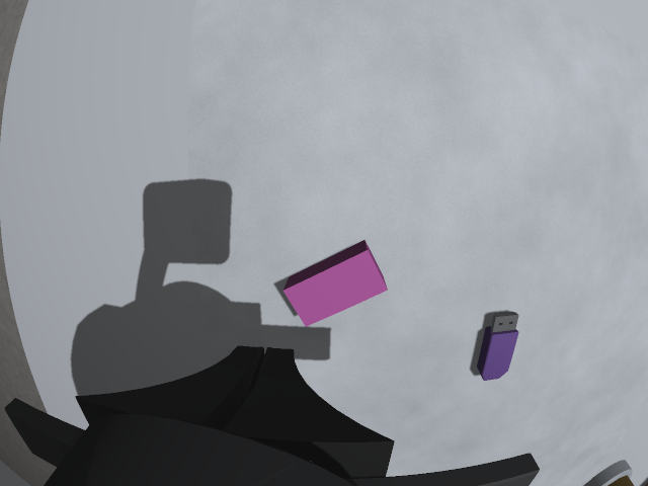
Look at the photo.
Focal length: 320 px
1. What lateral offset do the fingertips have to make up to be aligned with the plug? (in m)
right: 0.107 m
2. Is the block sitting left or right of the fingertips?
right
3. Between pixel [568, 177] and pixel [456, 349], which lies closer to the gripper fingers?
pixel [456, 349]
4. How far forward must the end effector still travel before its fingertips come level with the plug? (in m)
0.036 m
